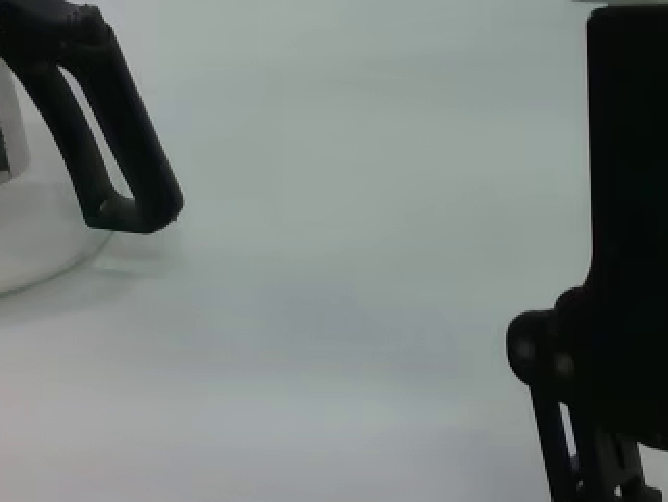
depth of the point at [542, 121] relative to the point at [602, 71], how much more
A) 36 cm
B) 17 cm
-> A) 36 cm
How much is the distance from the point at [542, 121] to the point at [267, 207]?
A) 14 cm
B) 8 cm
C) 3 cm
D) 4 cm
-> A) 14 cm
Find the depth of the point at [3, 151].
A) 8 cm
B) 27 cm
C) 50 cm
D) 15 cm
-> C) 50 cm
From the point at [602, 71], how far is the point at [3, 151]?
A) 15 cm
B) 7 cm
C) 32 cm
-> C) 32 cm
How far does the camera sit from the point at [267, 207]?
A) 55 cm
B) 203 cm
C) 105 cm
D) 391 cm
-> A) 55 cm
